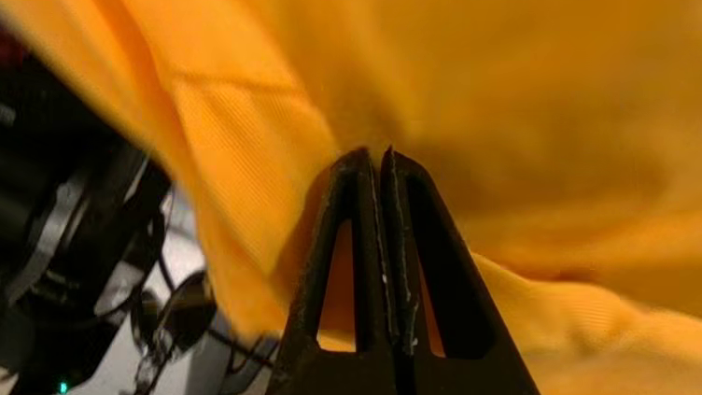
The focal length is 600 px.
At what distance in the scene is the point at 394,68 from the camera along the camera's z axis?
4.81 inches

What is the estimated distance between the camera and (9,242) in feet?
1.602

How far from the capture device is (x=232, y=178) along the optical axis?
0.406ft

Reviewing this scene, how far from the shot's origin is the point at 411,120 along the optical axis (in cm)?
12.8

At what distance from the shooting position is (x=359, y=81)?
0.124 m

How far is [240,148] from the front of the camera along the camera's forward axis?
0.123 meters

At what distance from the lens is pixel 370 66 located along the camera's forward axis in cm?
12.2

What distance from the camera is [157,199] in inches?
17.94

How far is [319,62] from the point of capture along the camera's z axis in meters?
0.122
